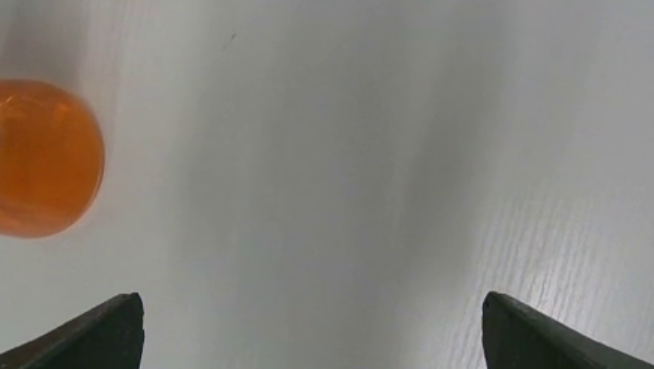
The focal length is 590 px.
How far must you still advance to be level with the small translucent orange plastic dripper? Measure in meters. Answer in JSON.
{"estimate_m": 0.12}
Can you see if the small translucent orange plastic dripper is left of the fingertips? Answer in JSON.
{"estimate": true}
